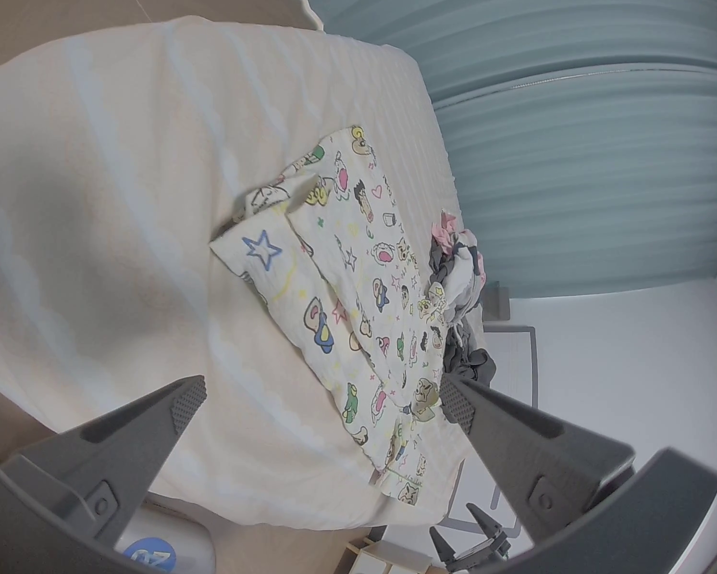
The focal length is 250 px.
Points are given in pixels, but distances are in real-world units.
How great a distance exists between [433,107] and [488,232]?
3.064ft

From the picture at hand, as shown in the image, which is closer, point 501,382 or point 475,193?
point 475,193

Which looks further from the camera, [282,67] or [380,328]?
[380,328]

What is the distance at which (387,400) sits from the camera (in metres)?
0.37

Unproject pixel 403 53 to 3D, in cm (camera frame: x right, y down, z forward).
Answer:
(22.5, -95.2, 77.0)

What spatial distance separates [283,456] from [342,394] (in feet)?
0.31

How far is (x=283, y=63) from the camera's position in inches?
8.07

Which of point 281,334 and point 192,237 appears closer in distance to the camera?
point 192,237

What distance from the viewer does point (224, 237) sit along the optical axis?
144mm

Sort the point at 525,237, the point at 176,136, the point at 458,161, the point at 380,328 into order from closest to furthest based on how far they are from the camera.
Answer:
the point at 176,136 → the point at 380,328 → the point at 458,161 → the point at 525,237

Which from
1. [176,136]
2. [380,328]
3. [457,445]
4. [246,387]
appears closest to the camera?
[176,136]

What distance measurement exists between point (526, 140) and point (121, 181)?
5.475ft

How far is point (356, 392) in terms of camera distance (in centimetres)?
29.5

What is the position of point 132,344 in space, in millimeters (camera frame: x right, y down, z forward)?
(-120, 35, 101)

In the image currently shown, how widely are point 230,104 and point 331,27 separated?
1.50 metres

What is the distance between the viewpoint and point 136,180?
10.0cm

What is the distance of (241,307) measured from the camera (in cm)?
16.5

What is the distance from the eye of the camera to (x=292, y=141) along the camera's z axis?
0.22 m

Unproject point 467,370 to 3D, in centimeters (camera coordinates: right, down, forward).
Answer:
(36.2, 27.8, 78.8)

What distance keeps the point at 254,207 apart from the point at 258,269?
0.05m

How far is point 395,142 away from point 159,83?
0.49 m

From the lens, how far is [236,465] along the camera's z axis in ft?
0.50

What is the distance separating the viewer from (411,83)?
28.60 inches
